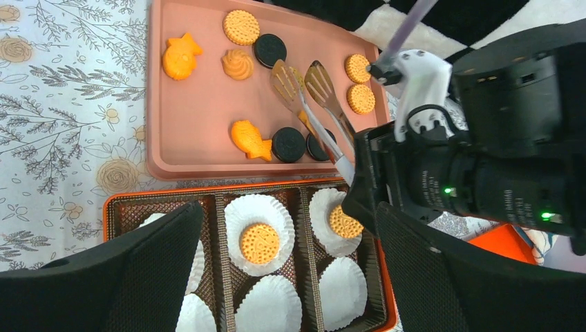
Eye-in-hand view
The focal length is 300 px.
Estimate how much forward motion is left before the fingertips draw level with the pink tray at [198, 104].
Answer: 20.9 cm in the pointing direction.
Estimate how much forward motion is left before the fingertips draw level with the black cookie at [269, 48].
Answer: 30.0 cm in the pointing direction.
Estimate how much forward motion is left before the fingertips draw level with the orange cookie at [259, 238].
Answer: 8.6 cm in the pointing direction.
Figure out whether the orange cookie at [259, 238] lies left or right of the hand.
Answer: Left, I think.
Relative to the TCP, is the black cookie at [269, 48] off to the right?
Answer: No.
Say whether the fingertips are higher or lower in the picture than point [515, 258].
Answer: The fingertips are higher in the picture.
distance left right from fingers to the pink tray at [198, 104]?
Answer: Approximately 11.4 cm left.
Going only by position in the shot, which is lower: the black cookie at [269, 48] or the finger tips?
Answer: In the shot, the finger tips appear lower than the black cookie at [269, 48].
